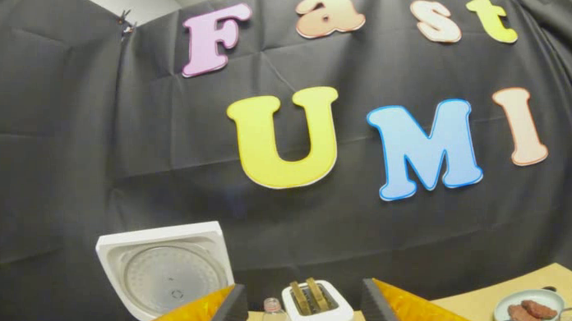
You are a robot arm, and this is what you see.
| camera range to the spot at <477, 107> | 68.3 cm |
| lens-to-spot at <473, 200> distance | 64.7 cm |
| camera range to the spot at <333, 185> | 77.9 cm |
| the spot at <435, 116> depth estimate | 72.1 cm |
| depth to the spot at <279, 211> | 79.9 cm |
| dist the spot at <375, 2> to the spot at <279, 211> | 96.3 cm |
